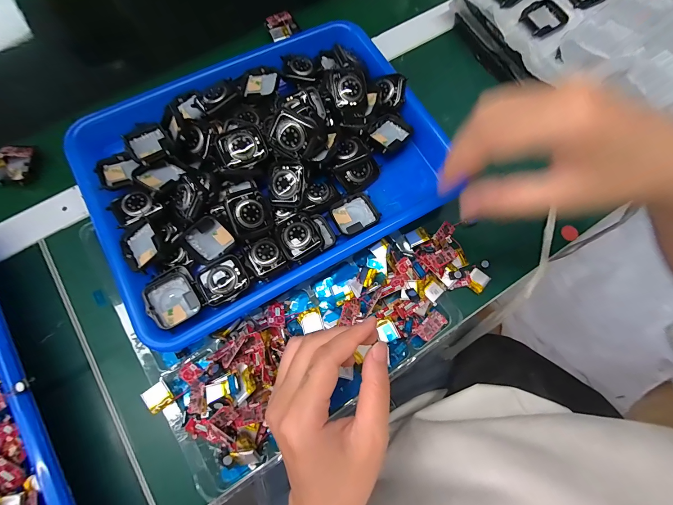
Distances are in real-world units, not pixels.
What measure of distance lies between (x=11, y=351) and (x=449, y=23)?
0.569 meters

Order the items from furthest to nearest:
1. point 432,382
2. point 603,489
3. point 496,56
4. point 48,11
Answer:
point 48,11, point 432,382, point 496,56, point 603,489

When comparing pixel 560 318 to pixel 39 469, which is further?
pixel 560 318

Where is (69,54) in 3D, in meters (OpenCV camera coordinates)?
(-0.666, -0.494, 0.745)

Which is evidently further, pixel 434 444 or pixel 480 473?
pixel 434 444

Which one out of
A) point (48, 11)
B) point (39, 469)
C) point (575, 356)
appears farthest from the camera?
point (48, 11)

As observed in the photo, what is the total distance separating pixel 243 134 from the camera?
263mm

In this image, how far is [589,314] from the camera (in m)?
0.548

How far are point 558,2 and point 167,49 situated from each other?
40.86 inches

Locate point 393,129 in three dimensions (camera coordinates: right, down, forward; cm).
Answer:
(5.9, -12.8, 31.0)

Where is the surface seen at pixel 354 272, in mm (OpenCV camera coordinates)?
(17, 19, 285)

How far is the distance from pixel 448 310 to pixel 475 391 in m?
0.113

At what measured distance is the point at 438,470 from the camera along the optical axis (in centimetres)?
24.2

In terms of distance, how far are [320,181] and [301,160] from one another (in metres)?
0.028

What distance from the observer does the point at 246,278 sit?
0.260 m

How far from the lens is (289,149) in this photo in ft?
0.876

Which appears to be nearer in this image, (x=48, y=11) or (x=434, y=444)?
(x=434, y=444)

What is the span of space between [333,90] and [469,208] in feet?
0.585

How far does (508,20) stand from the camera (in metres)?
0.321

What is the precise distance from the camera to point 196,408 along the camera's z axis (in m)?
0.240

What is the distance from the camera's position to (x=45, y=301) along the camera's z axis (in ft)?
0.903

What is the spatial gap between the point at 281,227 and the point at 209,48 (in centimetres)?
105.1

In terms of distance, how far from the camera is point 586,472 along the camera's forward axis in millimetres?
186
